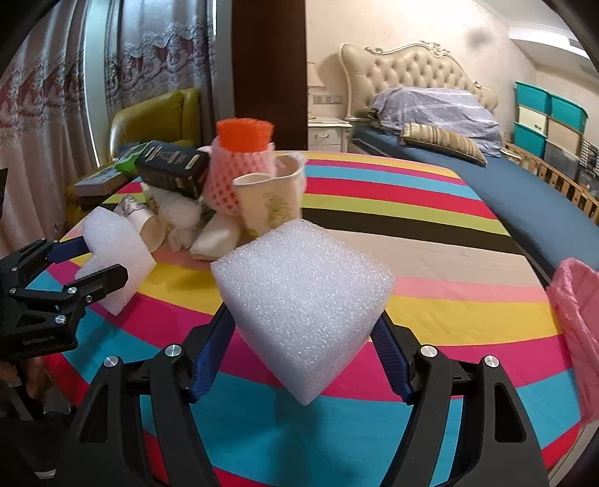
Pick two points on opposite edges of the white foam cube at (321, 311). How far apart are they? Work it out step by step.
Physical size ≈ 6.6 cm
Edge pixels: (255, 239), (358, 351)
Size in pixels = √((358 − 255)² + (351 − 239)²) = 152 px
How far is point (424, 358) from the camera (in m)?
0.066
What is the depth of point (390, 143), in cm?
128.5
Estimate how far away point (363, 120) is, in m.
1.718
